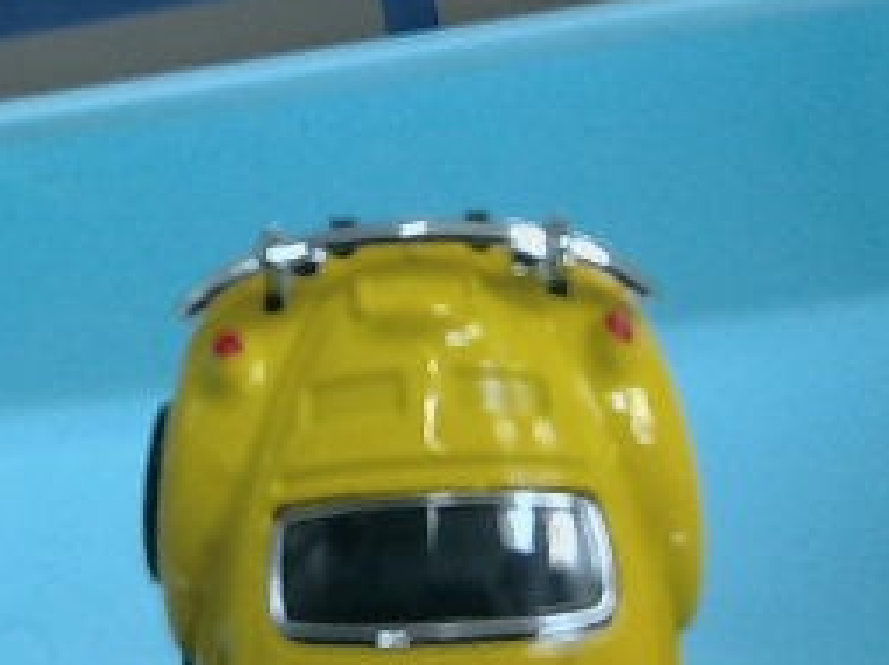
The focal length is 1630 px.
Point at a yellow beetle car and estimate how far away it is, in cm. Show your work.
Location: (425, 498)
Edges: (173, 624), (684, 624)
Apparent size = 684 − 173 = 511 px
Physical size ≈ 4.2 cm
Depth = focal length × physical size ÷ apparent size = 1630 × 4.2 ÷ 511 = 13.4 cm
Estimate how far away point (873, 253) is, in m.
0.30
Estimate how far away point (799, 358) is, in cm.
30.2
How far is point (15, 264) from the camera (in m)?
0.32
